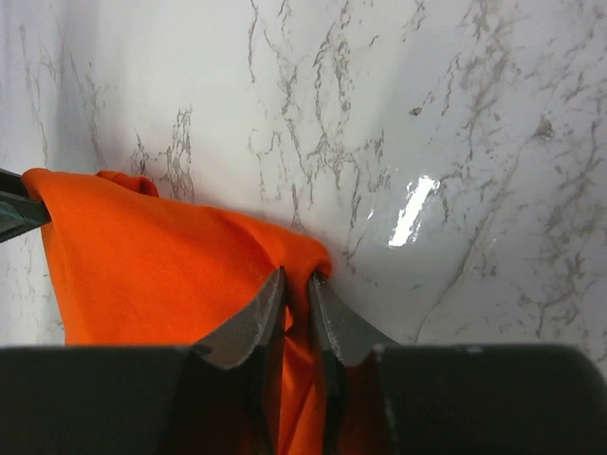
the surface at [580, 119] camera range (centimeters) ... 9.5
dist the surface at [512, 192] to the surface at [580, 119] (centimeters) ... 2.4
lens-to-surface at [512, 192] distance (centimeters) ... 10.7
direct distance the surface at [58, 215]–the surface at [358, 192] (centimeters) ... 17.1
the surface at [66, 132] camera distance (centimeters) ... 28.4
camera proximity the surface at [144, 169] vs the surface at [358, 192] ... surface at [358, 192]
